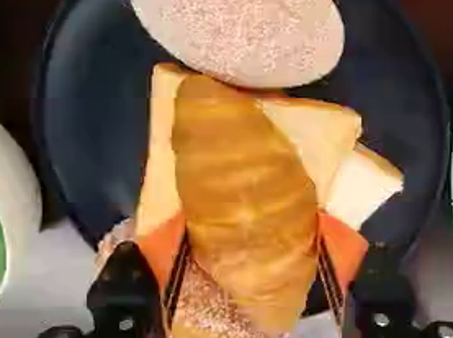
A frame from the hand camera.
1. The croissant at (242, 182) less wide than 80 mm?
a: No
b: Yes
b
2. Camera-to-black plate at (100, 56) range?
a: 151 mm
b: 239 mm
b
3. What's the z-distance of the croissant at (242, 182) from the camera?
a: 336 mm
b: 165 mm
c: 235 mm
b
